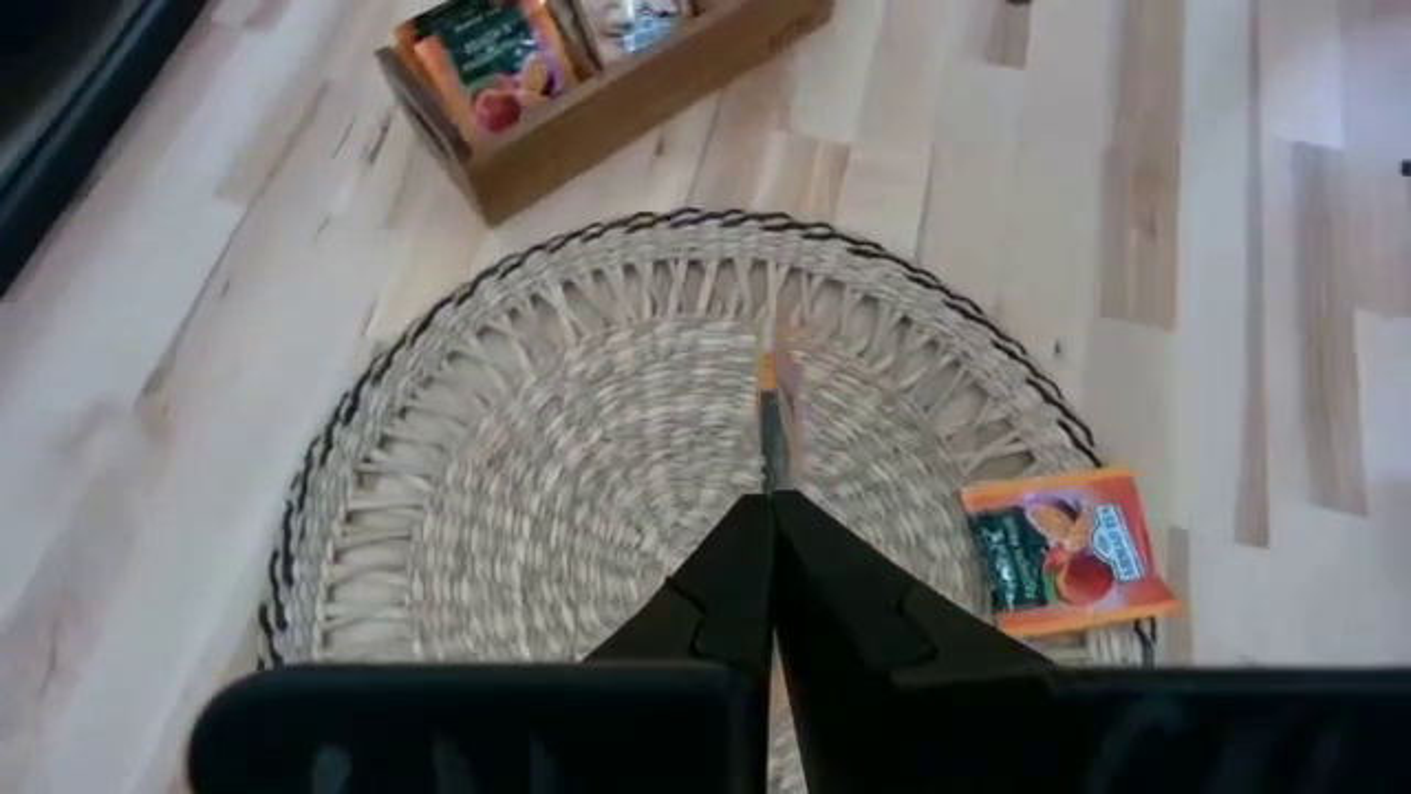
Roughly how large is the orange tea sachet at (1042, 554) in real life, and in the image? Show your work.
Real span ≈ 6.9 cm
Opposite edges: (986, 564), (1147, 536)
Apparent span = √((1147 - 986)² + (564 - 536)²) = 163 px
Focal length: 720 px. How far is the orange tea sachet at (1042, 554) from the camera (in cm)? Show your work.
Depth = focal length · real span / apparent span = 720 · 6.9 / 163 = 30.5 cm
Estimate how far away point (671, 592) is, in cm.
7.3
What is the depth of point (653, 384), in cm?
33.5
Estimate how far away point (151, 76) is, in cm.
40.6
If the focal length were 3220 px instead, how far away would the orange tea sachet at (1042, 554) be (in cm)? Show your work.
Depth = focal length · real span / apparent span = 3220 · 6.9 / 163 = 136.3 cm
